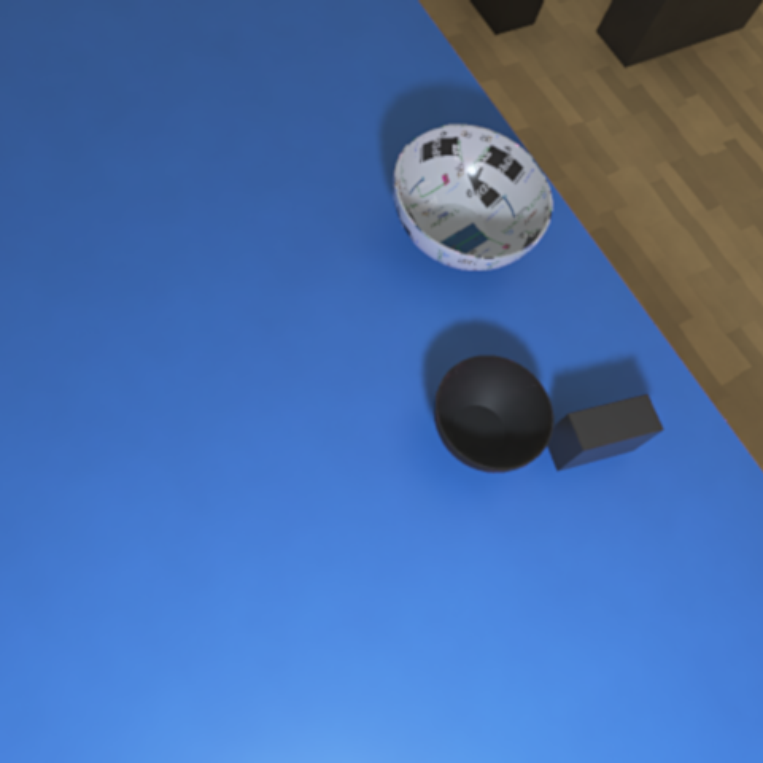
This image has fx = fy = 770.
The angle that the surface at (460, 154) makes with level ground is 61°.
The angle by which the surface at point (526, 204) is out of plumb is 30°.
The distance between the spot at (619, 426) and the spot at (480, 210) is 233 mm.
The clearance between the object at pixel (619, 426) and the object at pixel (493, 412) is 9 mm.
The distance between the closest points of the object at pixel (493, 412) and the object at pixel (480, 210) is 75 mm.
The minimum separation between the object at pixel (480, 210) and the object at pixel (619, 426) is 130 mm.
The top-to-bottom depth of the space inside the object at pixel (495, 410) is 41 mm.
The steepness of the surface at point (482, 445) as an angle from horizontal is 0°.
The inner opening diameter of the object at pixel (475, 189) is 128 mm.
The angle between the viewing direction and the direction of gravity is 26°.
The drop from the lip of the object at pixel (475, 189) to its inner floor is 56 mm.
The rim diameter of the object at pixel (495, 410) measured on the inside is 86 mm.
